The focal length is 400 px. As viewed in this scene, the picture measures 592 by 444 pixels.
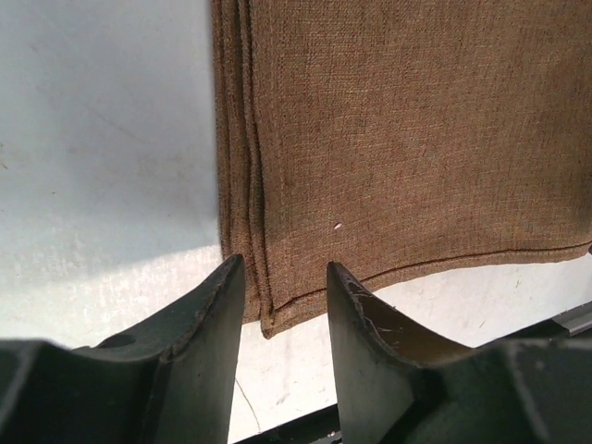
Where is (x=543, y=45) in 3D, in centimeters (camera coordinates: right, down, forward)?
(11.5, -8.2, 18.7)

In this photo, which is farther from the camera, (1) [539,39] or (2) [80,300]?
(1) [539,39]

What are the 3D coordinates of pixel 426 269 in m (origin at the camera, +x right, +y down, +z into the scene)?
(0.071, 0.026, 0.217)

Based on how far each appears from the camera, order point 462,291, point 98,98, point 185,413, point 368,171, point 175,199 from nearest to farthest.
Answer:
point 185,413 < point 98,98 < point 175,199 < point 368,171 < point 462,291

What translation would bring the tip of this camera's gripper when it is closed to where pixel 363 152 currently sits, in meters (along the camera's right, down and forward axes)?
(0.033, -0.048, 0.020)

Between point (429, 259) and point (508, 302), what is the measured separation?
133 mm

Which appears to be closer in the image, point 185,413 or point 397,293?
point 185,413

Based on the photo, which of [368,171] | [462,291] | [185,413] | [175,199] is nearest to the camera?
[185,413]

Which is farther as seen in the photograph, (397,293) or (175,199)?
(397,293)

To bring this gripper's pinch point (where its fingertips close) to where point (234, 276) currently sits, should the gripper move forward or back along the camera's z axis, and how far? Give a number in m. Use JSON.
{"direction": "back", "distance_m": 0.023}

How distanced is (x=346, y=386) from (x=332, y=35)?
114mm

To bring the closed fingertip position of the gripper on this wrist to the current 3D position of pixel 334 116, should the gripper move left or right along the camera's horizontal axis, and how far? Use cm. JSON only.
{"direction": "right", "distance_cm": 1.9}

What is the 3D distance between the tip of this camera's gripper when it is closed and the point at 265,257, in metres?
0.02

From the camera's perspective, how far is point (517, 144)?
0.21 metres

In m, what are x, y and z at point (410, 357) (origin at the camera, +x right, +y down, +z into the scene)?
(0.018, 0.022, 0.065)

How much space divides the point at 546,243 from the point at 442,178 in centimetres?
8.9

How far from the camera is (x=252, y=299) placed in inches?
6.81

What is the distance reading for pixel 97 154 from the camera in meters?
0.12

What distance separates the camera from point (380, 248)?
197 mm

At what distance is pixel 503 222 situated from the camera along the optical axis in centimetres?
22.5

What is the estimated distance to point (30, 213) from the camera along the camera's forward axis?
12.2cm

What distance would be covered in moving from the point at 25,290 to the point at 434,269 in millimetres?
189

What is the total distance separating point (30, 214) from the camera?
122 millimetres

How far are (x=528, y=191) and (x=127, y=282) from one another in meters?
0.21

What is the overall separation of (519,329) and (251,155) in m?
0.32

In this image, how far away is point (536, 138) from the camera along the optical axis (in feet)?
0.69

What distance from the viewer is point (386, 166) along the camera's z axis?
0.585 feet
